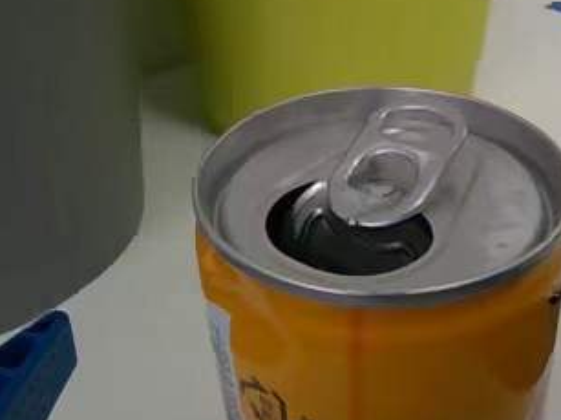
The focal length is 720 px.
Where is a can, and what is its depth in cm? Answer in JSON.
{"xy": [384, 320], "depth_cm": 7.9}
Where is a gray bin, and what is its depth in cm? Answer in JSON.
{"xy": [26, 141], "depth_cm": 23.7}
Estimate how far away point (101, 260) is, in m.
0.285
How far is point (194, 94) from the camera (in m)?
0.435
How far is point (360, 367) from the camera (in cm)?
8.2
